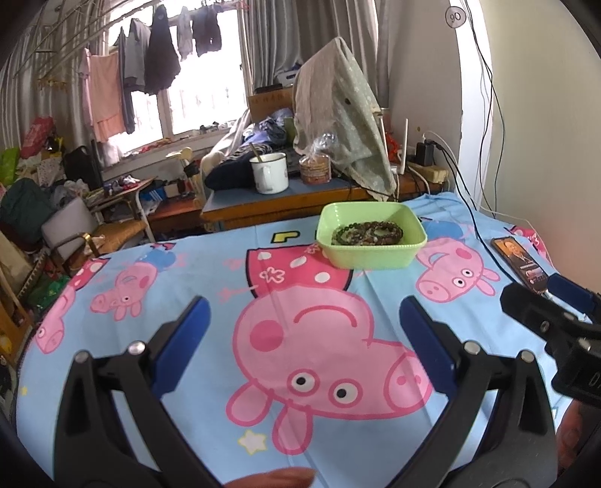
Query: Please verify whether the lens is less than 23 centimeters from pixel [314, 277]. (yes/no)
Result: No
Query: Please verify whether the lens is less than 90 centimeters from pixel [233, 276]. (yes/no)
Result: Yes
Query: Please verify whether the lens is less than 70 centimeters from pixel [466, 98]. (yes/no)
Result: Yes
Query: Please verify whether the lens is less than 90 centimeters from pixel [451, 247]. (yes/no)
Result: Yes
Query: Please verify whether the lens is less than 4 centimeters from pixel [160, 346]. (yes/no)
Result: No
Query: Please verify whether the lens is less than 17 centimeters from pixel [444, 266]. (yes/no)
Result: No
